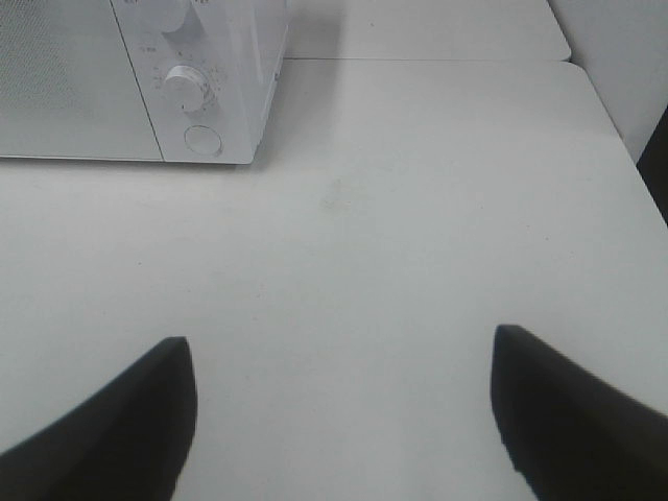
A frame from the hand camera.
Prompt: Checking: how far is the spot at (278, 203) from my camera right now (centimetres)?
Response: approx. 51.6 cm

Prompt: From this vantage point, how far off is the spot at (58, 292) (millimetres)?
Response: approx. 436 mm

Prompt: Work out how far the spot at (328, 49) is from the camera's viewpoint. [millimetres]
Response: approx. 726 mm

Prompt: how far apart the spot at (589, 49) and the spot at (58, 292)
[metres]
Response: approx. 0.665 m

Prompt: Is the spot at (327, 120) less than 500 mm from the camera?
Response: no

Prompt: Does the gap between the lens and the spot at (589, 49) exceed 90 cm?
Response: no

